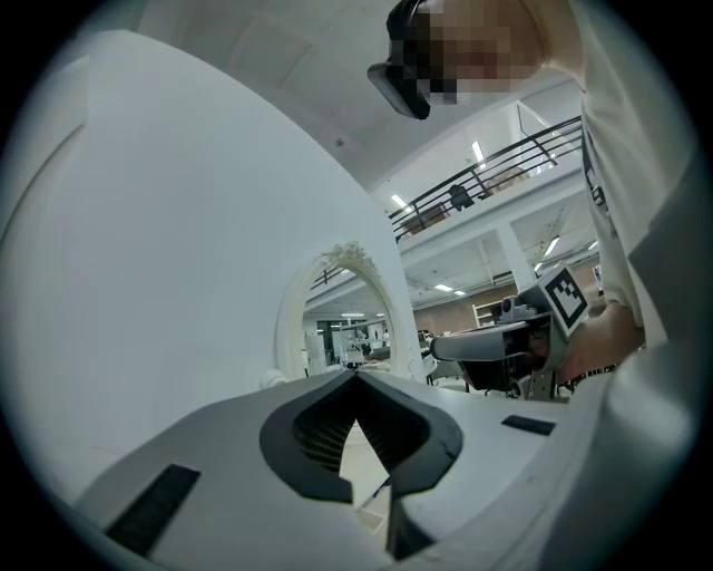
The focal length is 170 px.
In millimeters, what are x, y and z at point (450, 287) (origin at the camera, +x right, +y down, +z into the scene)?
(2985, 28, 5012)

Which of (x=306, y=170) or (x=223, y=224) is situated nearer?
(x=223, y=224)

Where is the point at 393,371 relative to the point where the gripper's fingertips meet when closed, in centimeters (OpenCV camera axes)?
(15.0, 32.2, 57.3)

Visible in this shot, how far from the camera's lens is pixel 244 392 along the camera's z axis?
1.004 ft

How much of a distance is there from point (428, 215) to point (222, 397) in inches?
140.68

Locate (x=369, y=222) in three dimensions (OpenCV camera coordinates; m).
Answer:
(0.066, -0.364, 0.924)

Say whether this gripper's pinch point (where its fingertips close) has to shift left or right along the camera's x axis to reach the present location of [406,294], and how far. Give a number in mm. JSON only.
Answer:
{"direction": "right", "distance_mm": 278}

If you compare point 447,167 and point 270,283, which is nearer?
point 270,283

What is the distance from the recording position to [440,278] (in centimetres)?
428.7

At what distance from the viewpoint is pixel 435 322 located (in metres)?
5.709

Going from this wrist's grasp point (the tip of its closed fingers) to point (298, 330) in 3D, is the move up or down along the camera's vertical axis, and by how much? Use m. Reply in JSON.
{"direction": "down", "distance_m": 0.060}

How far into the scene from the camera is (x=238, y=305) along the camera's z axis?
1.185ft

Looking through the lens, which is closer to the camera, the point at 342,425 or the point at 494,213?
the point at 342,425

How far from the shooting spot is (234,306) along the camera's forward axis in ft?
1.158

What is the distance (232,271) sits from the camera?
0.368m

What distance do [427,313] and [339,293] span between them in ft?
11.767

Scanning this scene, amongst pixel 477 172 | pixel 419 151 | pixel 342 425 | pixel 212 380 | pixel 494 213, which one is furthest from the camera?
pixel 419 151

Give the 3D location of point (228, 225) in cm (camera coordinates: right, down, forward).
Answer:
(-35.6, -16.8, 38.5)

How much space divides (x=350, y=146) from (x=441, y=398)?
4553 mm

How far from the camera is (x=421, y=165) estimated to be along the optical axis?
134.17 inches

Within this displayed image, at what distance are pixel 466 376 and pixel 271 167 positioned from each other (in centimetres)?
82.7

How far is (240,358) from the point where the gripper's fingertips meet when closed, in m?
0.372

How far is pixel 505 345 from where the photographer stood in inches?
5.02

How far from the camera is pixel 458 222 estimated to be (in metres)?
2.394

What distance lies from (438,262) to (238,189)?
3.459m

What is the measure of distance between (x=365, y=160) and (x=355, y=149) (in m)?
0.335

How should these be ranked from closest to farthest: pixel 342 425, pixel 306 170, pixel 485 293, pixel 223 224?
pixel 342 425
pixel 223 224
pixel 306 170
pixel 485 293
